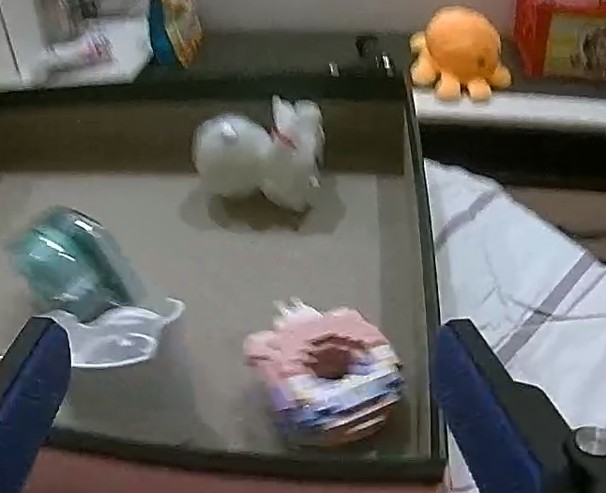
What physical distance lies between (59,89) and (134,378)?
0.23m

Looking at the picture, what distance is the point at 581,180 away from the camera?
98.5 centimetres

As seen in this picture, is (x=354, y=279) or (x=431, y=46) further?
(x=431, y=46)

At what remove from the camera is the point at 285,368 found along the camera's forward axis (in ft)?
0.67

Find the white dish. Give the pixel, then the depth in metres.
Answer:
[123,340], 0.196 metres

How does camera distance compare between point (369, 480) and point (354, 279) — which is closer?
point (369, 480)

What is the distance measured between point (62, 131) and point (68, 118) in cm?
1.0

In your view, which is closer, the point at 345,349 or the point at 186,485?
the point at 186,485

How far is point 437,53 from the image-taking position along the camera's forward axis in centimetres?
98.7

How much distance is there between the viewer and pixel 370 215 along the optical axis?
30.7 centimetres

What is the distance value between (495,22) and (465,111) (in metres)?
0.38

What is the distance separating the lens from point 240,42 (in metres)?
1.24

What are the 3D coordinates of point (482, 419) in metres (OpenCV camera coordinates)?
(0.030, 0.029, 0.091)

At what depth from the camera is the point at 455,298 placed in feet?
0.86

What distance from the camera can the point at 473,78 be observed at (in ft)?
3.25

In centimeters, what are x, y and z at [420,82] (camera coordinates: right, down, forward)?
(22.0, -29.5, 101.7)

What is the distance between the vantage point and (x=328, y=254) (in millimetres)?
289

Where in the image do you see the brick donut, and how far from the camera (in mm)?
(331,385), 198 mm
